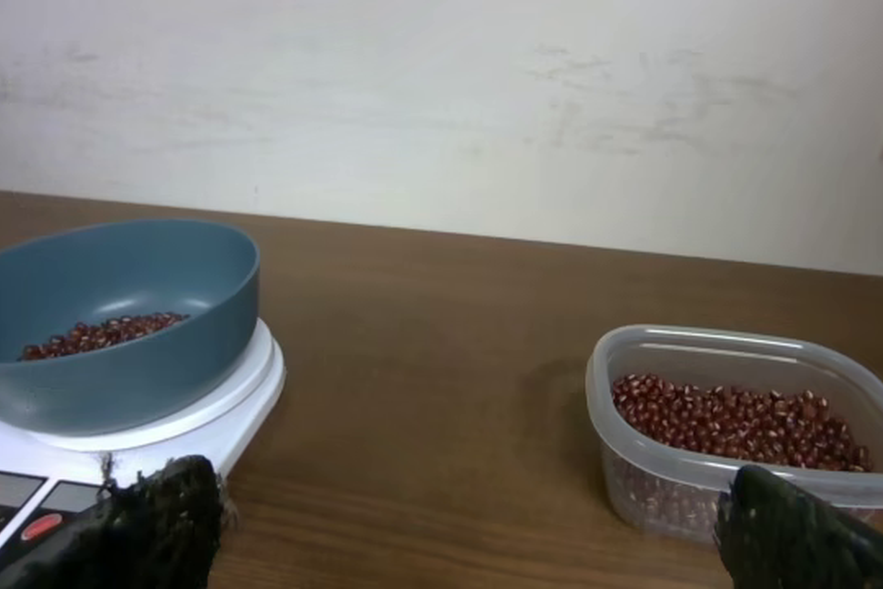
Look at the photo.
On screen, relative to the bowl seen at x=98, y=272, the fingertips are lower.
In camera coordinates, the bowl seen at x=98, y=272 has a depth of 35.8 cm.
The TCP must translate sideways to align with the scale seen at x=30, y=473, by 23.5 cm left.
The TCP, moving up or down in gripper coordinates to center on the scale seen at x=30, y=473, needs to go 12.9 cm down.
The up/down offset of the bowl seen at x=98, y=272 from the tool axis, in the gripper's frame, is 6.4 cm down.
